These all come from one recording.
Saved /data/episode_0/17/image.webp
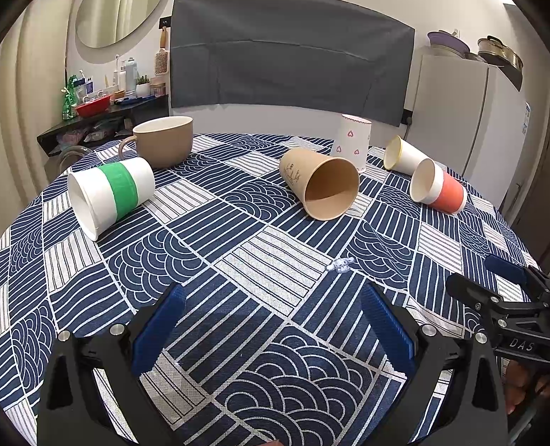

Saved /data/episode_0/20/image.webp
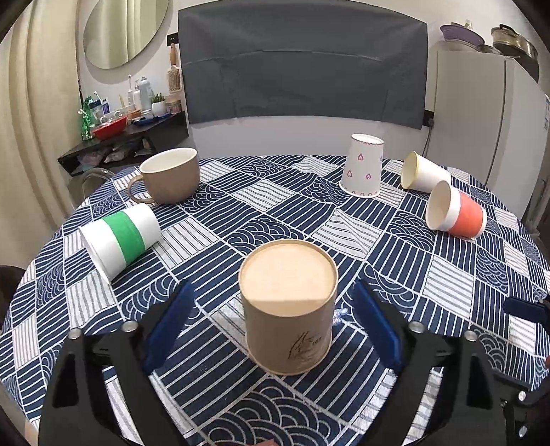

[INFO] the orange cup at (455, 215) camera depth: 21.7 cm
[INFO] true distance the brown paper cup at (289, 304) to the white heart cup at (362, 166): 27.8 cm
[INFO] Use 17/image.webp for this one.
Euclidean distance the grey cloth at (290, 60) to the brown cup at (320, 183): 81.3 cm
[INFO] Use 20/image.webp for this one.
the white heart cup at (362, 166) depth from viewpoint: 30.8 cm
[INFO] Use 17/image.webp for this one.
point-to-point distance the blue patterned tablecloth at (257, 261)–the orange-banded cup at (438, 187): 27.6 cm
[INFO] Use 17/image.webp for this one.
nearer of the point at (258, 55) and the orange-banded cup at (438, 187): The orange-banded cup at (438, 187)
